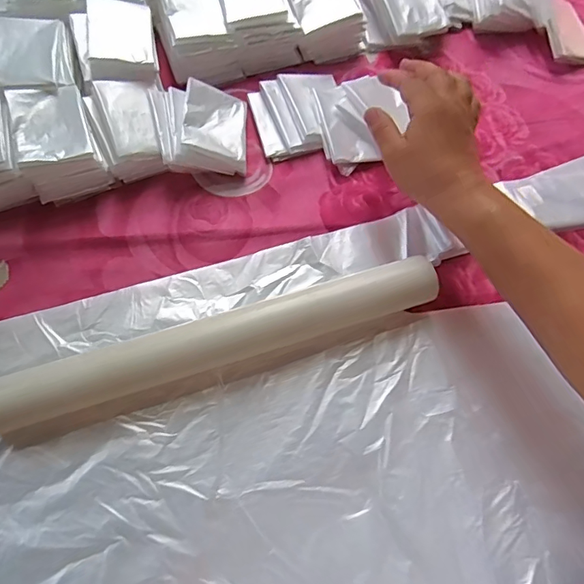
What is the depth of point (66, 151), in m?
0.40
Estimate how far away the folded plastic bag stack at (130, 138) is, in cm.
43.2
